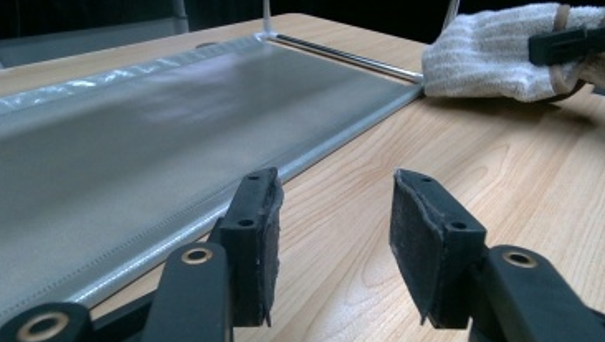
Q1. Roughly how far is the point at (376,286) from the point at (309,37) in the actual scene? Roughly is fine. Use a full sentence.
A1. The point at (376,286) and the point at (309,37) are 46 centimeters apart.

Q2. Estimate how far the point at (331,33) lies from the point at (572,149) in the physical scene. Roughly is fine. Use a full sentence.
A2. The 3D distance between the point at (572,149) and the point at (331,33) comes to 38 centimeters.

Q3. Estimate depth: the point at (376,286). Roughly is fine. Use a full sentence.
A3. The range from the camera to the point at (376,286) is 18 centimeters.

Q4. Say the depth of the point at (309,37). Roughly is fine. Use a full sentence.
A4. The picture puts the point at (309,37) at a depth of 56 centimeters.

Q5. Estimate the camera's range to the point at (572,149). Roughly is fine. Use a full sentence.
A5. The point at (572,149) has a depth from the camera of 30 centimeters.

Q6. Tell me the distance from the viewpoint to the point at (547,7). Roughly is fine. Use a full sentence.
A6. Measured from the camera, the point at (547,7) is 32 centimeters away.

